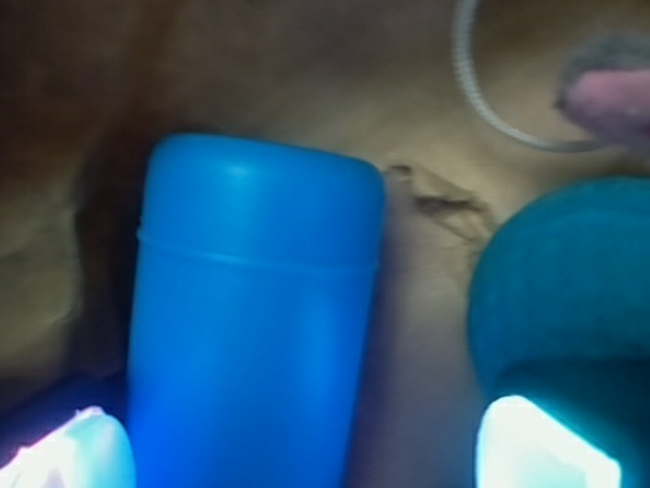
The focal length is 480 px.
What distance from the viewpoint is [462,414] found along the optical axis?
9.2cm

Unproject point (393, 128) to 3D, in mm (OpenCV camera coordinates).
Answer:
(13, -22, 92)

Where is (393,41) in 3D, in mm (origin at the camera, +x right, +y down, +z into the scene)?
(13, -38, 89)

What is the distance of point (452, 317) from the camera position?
92 millimetres

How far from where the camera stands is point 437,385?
92 mm

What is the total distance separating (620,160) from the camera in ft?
0.298

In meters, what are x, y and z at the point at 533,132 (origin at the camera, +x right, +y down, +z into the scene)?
(0.040, -0.021, 0.092)

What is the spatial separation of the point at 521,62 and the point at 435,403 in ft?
0.218

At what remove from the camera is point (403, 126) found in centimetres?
9.2

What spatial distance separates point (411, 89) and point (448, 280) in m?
0.037

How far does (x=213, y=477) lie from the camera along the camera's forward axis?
0.215ft

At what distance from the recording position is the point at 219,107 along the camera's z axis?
8.6 centimetres

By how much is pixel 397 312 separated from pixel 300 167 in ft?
0.132

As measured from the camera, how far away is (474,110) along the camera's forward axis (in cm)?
9.2

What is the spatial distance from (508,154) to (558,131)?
0.033 ft

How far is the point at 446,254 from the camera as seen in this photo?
0.300ft

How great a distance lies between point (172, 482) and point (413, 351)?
4.8cm
